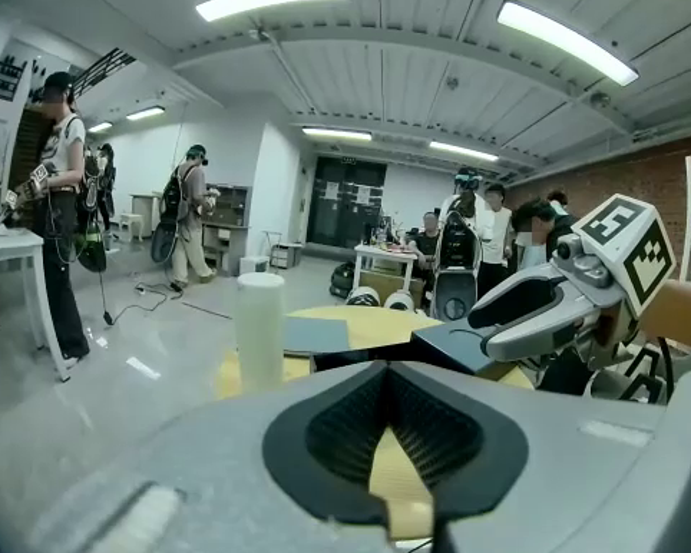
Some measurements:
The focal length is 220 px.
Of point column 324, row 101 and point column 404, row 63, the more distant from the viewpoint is point column 324, row 101.
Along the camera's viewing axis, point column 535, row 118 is 1.83 metres out.
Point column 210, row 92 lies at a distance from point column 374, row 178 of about 3.58 metres.
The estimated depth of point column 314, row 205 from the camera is 4.85 metres.
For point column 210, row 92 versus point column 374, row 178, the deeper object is point column 374, row 178.
